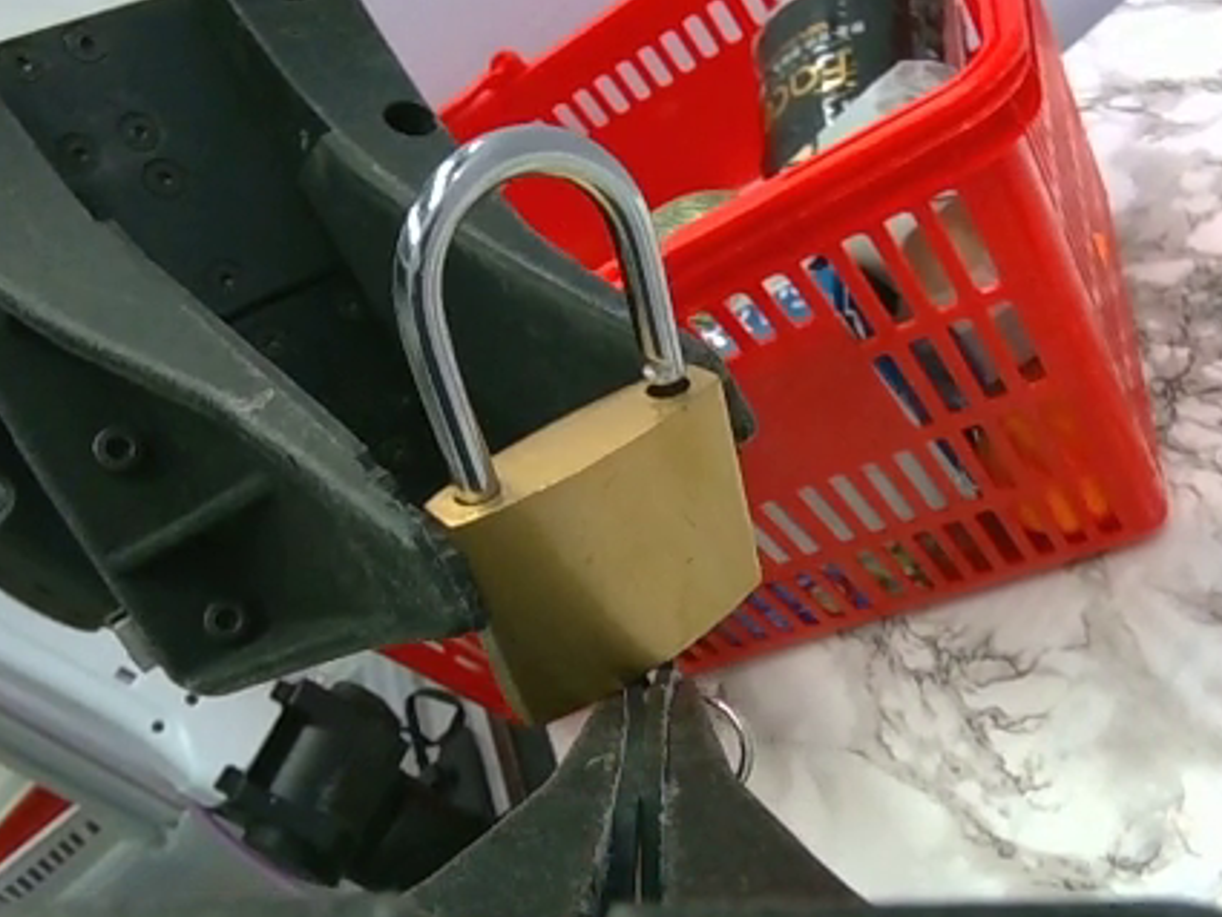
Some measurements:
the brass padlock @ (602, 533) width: 3.0 cm.
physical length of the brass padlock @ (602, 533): 6.0 cm.
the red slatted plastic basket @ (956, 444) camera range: 43.3 cm.
